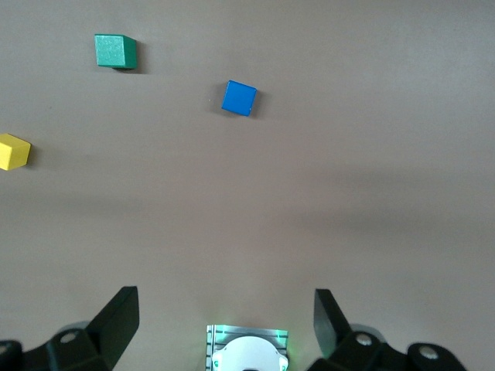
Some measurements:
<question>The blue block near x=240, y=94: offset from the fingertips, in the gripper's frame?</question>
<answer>left by 0.1 in; up by 6.9 in; forward by 14.4 in</answer>
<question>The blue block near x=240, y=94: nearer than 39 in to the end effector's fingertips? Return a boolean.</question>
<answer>true</answer>
